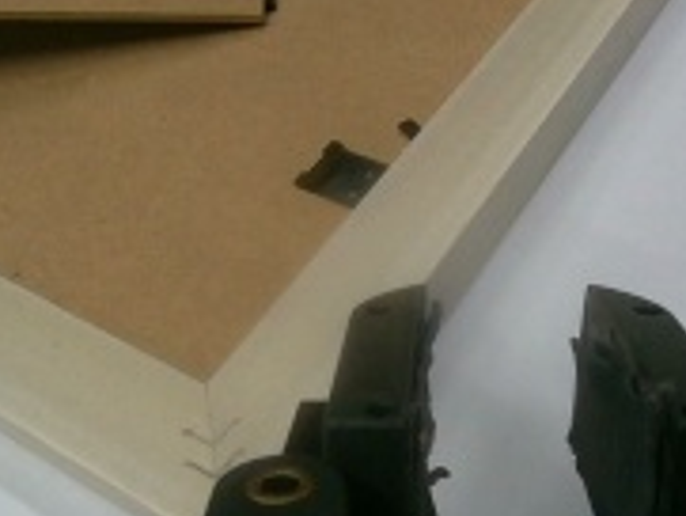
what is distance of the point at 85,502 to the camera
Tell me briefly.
Around 6.1 inches.
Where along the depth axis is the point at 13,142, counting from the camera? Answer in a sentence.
It's about 8.1 inches away.
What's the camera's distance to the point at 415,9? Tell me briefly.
Looks like 8.6 inches.
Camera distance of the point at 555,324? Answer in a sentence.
The depth is 6.5 inches.
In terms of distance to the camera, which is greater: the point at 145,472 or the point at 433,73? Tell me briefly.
Probably the point at 433,73.
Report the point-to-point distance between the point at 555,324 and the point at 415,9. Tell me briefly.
Looks like 3.8 inches.
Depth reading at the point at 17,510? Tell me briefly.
Somewhere near 6.2 inches.
